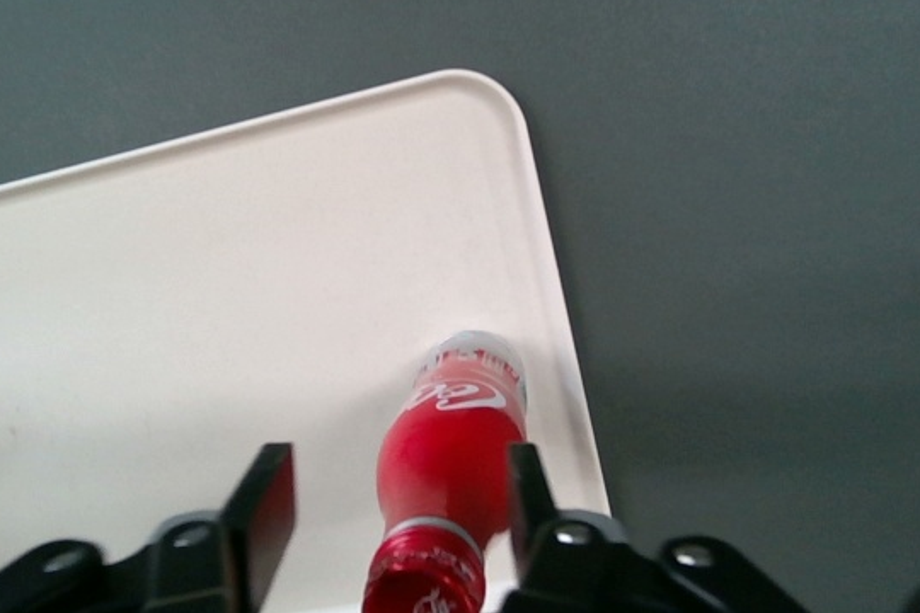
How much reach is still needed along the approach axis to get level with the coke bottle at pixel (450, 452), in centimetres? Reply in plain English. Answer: Ignoring sideways offset, the coke bottle at pixel (450, 452) is ahead of the fingertips along the gripper's pointing direction by 3.8 cm.
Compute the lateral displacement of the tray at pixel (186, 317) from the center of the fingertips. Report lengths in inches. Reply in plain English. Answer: The side offset from the fingertips to the tray at pixel (186, 317) works out to 4.6 in to the left.
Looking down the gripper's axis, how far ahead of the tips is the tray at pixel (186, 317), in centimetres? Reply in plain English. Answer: Projected onto the approach axis, the distance from the fingertips to the tray at pixel (186, 317) comes to 17.9 cm.
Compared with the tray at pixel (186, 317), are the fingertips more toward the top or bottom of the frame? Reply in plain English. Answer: The fingertips are closer to the bottom edge than the tray at pixel (186, 317).
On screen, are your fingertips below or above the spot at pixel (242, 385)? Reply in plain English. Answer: In the picture, the fingertips are below the spot at pixel (242, 385).
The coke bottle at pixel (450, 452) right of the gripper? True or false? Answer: True.
